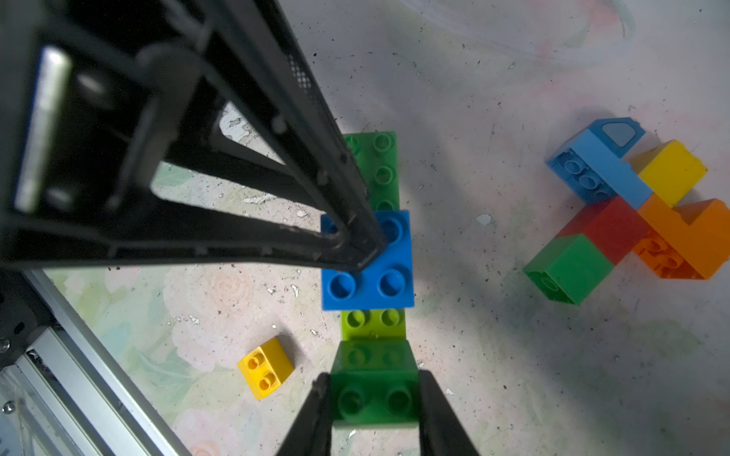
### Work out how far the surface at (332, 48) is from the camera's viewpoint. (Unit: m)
0.251

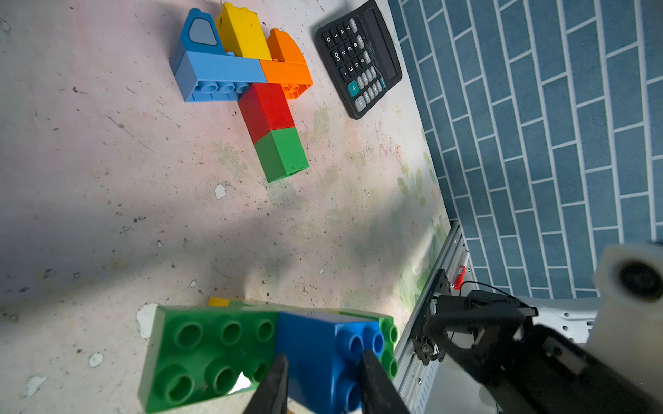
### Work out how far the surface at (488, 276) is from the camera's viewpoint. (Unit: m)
0.684

